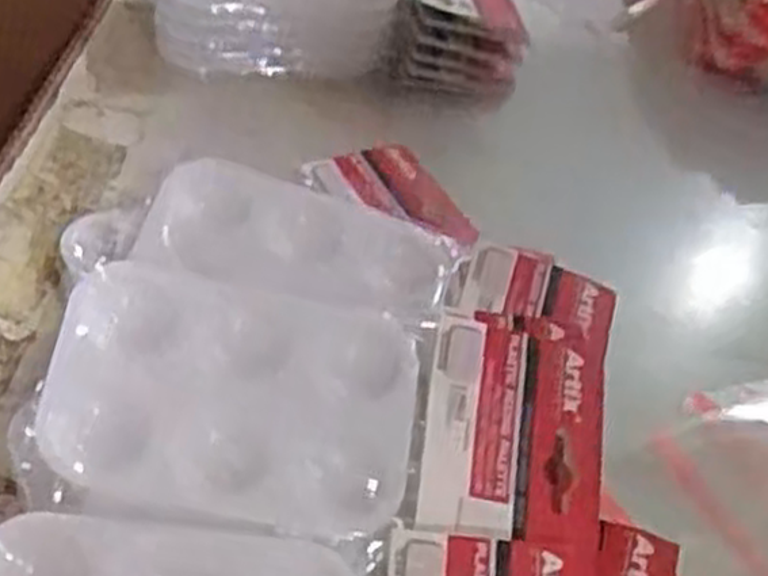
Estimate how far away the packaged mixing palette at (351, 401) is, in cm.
36.7
